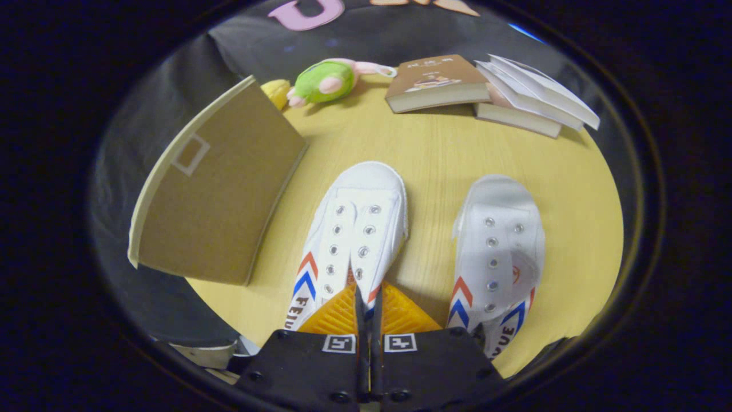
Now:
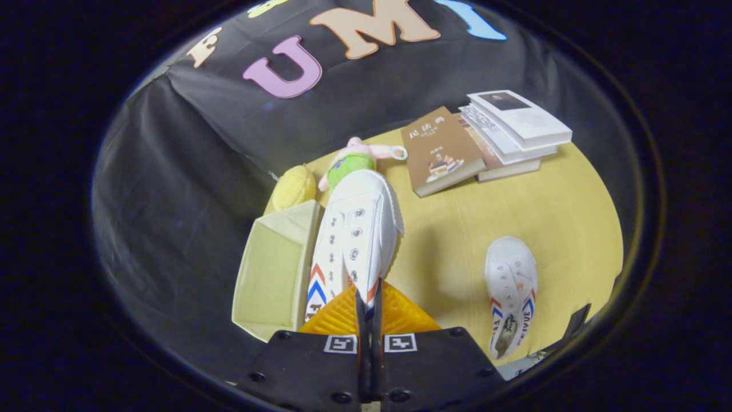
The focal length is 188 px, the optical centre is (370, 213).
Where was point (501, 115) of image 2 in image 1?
[524, 71]
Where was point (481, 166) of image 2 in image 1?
[483, 96]
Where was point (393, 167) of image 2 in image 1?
[376, 90]
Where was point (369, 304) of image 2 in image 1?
on the gripper
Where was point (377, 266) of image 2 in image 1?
moved
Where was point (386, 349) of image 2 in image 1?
on the gripper
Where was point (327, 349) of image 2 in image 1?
on the gripper
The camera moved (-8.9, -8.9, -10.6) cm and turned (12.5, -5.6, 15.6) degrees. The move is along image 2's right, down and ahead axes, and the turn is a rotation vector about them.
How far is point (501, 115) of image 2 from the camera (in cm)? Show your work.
In image 1: (524, 71)
Lens distortion: too large to triangulate
Depth by eye: about 28.8 cm
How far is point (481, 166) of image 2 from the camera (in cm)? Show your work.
In image 1: (483, 96)
Lens distortion: too large to triangulate
Depth by eye: about 31.3 cm
